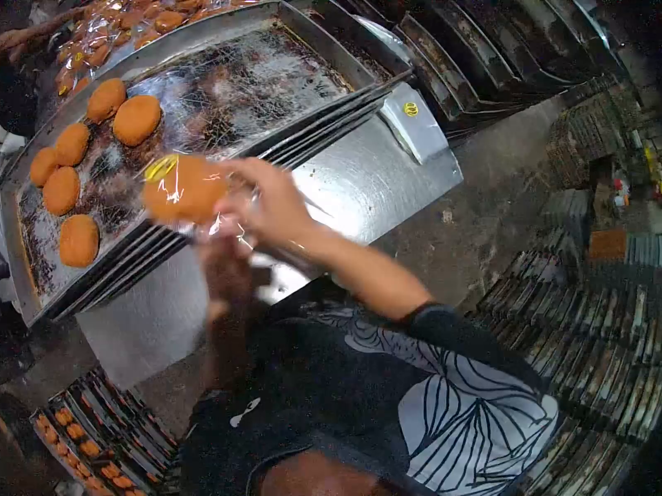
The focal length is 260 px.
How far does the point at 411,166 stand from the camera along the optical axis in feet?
2.063

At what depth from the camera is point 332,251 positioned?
0.299m

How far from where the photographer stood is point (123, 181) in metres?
0.321

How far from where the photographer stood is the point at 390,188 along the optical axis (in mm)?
613

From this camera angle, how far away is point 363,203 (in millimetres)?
602

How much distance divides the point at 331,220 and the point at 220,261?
0.374 meters

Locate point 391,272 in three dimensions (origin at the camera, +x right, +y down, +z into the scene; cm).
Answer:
(8.2, 3.3, 34.0)

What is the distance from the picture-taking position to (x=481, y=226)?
5.184 ft

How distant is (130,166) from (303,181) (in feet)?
1.244

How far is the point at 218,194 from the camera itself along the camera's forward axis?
0.778 ft

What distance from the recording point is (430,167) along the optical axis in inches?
25.30

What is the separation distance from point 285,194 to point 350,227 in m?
0.355

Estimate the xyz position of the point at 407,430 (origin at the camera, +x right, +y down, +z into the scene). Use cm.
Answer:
(6.4, 14.1, 15.6)

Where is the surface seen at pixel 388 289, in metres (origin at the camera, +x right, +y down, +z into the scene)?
(0.078, 0.056, 0.336)

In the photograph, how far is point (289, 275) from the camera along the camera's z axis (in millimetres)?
555
